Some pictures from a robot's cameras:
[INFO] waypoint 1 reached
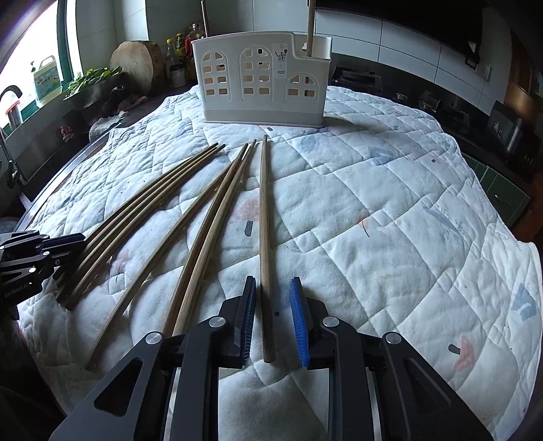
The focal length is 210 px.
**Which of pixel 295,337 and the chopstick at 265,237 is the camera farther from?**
Between the chopstick at 265,237 and pixel 295,337, the one that lies farther from the camera is the chopstick at 265,237.

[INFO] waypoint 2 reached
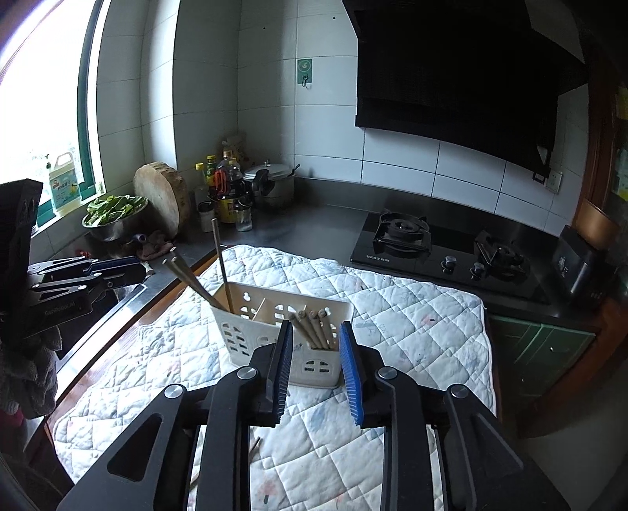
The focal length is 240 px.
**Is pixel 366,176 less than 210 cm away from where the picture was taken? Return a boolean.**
True

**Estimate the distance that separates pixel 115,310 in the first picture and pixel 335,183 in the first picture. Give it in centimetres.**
The segment joining pixel 115,310 in the first picture and pixel 335,183 in the first picture has a length of 21.5 cm.

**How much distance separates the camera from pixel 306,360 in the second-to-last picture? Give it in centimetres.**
The depth of pixel 306,360 in the second-to-last picture is 6.6 cm.

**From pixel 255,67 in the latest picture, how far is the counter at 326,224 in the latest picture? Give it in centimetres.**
The distance from pixel 255,67 in the latest picture to the counter at 326,224 in the latest picture is 88.7 cm.

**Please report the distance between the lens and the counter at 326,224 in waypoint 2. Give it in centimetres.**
From where the picture was taken, the counter at 326,224 in waypoint 2 is about 93.5 cm away.

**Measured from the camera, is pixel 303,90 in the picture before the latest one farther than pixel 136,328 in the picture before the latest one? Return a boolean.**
True

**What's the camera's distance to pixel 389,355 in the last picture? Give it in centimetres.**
From the lens, pixel 389,355 in the last picture is about 40.8 cm away.

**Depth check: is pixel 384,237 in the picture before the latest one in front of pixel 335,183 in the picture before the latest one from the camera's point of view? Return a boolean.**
True

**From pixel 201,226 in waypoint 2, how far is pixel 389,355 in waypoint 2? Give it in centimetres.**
The actual distance between pixel 201,226 in waypoint 2 and pixel 389,355 in waypoint 2 is close to 79.4 cm.

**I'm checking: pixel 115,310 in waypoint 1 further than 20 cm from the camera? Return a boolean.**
False

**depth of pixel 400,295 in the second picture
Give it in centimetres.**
The depth of pixel 400,295 in the second picture is 54.5 cm.

